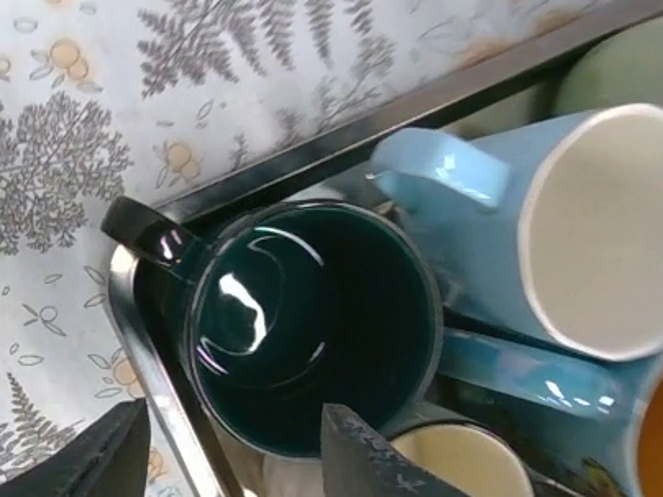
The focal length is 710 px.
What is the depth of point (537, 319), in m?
0.22
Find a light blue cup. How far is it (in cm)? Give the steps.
Pixel: (568, 220)
Opposite edges: (545, 122), (569, 349)
Span in the image = sqrt((569 - 545)^2 + (349 - 122)^2) = 228 px
Actual span: about 7.4 cm
Depth = focal length * actual span / span in the image = 710 * 7.4 / 228 = 23.0 cm
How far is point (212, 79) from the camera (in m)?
0.30
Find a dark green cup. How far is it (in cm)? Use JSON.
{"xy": [302, 310], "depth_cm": 30.6}
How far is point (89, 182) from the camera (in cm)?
29.2
